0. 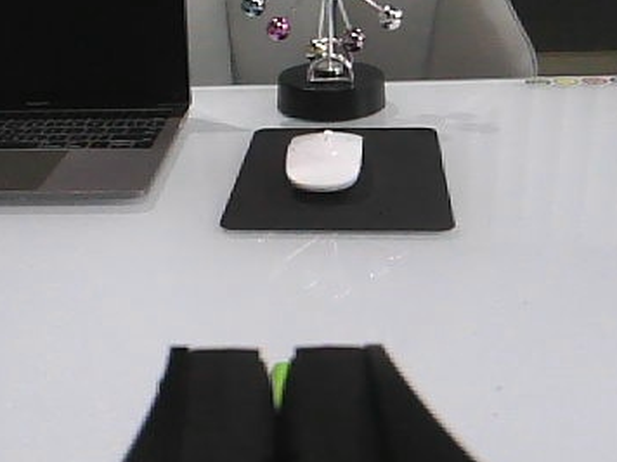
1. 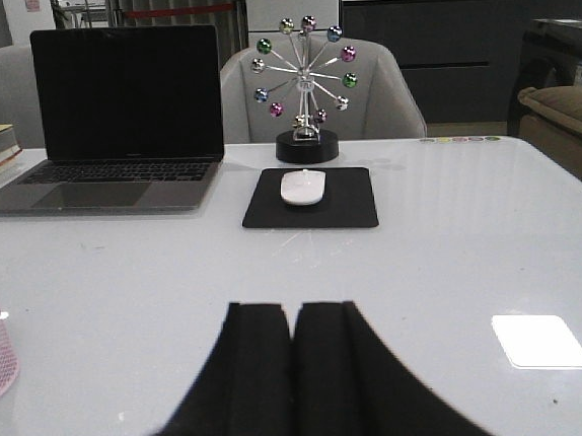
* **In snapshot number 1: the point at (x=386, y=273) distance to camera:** 19.6 inches
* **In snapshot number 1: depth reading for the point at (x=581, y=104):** 54.1 inches
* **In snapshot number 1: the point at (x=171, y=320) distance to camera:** 17.4 inches
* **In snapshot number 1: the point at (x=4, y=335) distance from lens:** 14.8 inches
